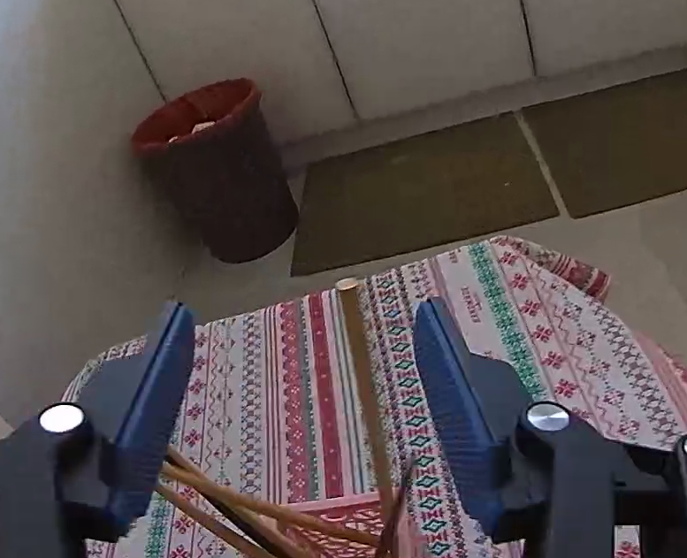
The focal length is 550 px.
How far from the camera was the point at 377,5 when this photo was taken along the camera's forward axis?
0.960 m

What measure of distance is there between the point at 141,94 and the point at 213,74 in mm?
162

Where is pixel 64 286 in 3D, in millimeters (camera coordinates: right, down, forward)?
(-415, 25, 747)

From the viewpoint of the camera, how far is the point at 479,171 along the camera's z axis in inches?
41.03

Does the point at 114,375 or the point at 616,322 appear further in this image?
the point at 616,322

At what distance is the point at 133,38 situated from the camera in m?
1.018

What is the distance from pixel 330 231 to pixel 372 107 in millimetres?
293

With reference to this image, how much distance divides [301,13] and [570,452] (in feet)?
3.473

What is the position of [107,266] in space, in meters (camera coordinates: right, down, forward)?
(-0.395, -0.011, 0.861)

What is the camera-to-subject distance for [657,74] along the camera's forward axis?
103.4 cm

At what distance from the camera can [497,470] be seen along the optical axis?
0.078m

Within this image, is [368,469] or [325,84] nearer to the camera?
[368,469]

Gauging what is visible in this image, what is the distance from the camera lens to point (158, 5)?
966mm

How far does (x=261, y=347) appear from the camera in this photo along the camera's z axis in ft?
1.674

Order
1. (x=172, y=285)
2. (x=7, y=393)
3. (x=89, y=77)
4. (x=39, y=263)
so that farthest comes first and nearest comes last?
(x=172, y=285) > (x=89, y=77) > (x=39, y=263) > (x=7, y=393)

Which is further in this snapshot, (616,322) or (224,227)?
(224,227)

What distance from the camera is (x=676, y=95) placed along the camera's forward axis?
0.974 m

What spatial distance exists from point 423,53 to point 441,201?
1.006ft

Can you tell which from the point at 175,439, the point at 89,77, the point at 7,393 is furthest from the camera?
the point at 89,77

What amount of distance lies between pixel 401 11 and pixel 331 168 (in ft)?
1.295

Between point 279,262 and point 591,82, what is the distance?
0.775 meters

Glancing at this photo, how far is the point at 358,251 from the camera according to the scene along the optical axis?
99.0 centimetres

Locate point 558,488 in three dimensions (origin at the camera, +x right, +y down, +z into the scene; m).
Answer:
(0.030, 0.030, 0.069)
